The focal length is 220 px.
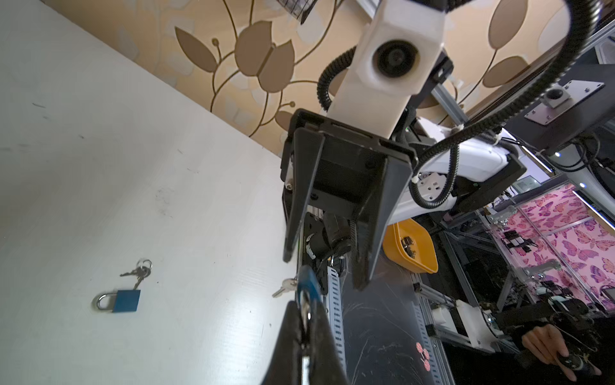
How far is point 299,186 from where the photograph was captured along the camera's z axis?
0.129 metres

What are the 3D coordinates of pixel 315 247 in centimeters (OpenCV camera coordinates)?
(2.0, 12.1, 50.7)

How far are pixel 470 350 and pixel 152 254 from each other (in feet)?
3.491

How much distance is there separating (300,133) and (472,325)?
1.023 meters

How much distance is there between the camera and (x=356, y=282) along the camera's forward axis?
0.134 meters

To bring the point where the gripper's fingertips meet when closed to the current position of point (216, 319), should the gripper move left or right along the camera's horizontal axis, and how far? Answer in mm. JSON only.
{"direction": "left", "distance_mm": 141}

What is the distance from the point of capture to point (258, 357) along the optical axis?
34.3 cm

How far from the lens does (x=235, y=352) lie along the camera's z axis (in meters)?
0.327

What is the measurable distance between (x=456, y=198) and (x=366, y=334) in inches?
13.74

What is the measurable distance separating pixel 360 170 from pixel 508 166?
350 mm

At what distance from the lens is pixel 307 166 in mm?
135

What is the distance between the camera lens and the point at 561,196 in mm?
2733

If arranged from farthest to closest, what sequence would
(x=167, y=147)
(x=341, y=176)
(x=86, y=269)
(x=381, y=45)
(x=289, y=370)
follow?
(x=167, y=147) → (x=86, y=269) → (x=341, y=176) → (x=381, y=45) → (x=289, y=370)

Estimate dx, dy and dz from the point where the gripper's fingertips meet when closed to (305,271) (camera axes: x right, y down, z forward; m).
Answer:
(0.000, -0.010, 0.025)

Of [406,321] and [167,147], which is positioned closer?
[167,147]

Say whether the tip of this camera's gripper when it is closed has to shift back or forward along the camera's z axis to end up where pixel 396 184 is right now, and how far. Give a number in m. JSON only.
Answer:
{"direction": "forward", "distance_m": 0.046}

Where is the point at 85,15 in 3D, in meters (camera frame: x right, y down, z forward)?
(-0.517, -0.385, 0.499)

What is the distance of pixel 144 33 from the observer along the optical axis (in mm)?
520

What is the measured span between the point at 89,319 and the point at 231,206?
25.2 centimetres

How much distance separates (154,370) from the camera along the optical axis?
0.264 meters

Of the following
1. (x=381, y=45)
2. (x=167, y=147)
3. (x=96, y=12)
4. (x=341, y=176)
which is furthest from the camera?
(x=96, y=12)

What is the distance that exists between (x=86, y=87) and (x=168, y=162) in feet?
0.609

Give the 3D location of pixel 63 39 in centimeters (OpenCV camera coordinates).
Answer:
(-47.1, -27.6, 41.4)

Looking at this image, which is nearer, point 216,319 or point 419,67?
point 419,67

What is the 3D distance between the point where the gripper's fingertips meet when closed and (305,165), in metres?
0.078

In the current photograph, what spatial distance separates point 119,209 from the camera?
0.328m
